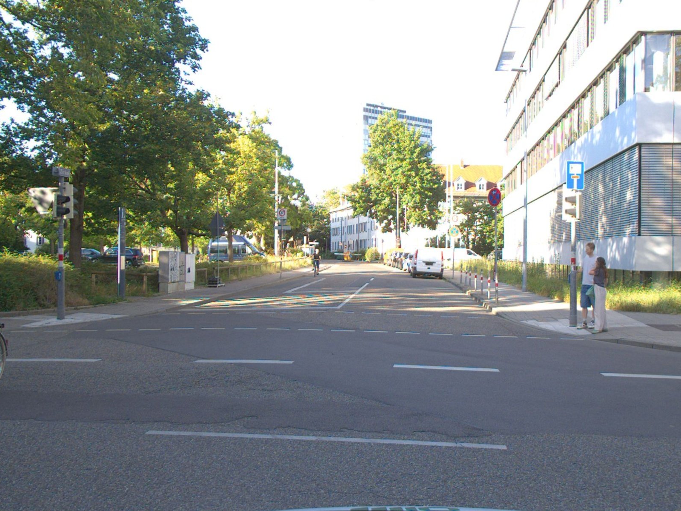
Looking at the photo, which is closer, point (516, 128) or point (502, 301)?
point (502, 301)

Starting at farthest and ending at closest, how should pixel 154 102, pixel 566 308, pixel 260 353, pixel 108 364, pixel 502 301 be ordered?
pixel 154 102 → pixel 502 301 → pixel 566 308 → pixel 260 353 → pixel 108 364

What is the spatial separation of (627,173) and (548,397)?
67.5 feet

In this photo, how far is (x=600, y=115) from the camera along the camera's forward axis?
2970cm

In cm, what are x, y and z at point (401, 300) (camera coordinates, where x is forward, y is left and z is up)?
(2314, -204, -144)

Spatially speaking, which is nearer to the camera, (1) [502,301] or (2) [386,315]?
(2) [386,315]

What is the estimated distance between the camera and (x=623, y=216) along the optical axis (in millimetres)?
25840

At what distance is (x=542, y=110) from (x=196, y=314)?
32686mm

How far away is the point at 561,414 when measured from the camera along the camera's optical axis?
676 cm

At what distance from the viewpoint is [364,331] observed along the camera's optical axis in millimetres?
13953

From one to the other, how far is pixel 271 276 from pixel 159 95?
19823 mm

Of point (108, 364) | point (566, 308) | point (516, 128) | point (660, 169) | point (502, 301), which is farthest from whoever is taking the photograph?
point (516, 128)

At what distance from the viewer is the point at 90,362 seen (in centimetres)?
1014

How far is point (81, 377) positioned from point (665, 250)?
819 inches

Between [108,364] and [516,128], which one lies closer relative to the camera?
[108,364]

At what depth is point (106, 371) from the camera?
926 centimetres

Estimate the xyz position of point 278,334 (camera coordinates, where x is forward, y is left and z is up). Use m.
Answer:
(13.40, 1.20, -1.46)

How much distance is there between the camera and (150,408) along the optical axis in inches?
276

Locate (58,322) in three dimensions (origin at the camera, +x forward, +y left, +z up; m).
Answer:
(16.79, 6.76, -1.54)

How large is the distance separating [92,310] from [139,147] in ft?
30.3

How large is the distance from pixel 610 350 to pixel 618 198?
16619mm

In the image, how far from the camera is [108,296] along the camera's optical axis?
24358 mm

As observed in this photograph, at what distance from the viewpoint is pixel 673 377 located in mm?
8912
